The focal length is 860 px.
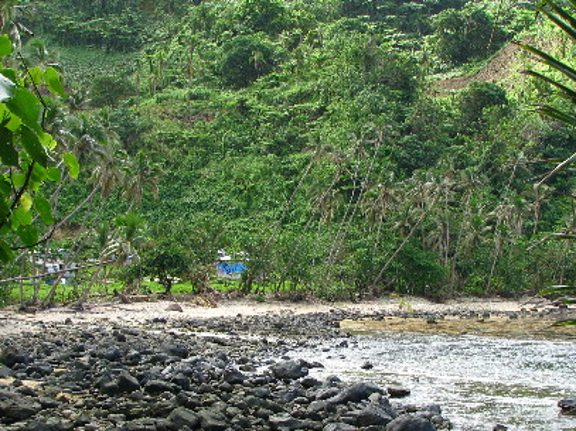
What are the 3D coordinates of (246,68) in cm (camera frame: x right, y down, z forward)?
(-237, -841, 5054)

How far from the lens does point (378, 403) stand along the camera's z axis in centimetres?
1110

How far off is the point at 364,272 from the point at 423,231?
3.43 m

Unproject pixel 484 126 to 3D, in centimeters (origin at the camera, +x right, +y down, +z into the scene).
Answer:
(974, -437, 4345)

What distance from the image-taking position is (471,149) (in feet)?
137

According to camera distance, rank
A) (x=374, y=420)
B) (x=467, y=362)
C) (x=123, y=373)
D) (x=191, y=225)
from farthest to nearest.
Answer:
(x=191, y=225), (x=467, y=362), (x=123, y=373), (x=374, y=420)

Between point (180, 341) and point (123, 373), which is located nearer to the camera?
point (123, 373)

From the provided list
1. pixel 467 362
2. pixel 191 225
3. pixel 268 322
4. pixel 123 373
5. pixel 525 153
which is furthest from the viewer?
pixel 525 153

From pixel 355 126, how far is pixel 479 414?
30518 millimetres

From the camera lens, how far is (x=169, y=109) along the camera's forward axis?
47.0 m

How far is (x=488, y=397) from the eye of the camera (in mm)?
13203

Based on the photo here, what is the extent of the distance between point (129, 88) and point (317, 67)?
1048 cm

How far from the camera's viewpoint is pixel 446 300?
110ft

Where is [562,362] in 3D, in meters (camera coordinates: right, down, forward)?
(5.76, 3.09, 18.02)

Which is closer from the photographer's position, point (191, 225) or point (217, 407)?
point (217, 407)

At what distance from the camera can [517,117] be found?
136 feet

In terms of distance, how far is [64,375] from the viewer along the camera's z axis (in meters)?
12.3

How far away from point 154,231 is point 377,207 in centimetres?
968

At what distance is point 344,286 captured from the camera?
31.3 m

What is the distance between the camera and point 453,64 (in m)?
54.7

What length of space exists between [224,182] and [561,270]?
15.5 metres

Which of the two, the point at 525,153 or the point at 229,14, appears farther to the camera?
the point at 229,14

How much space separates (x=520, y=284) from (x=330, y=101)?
48.8ft
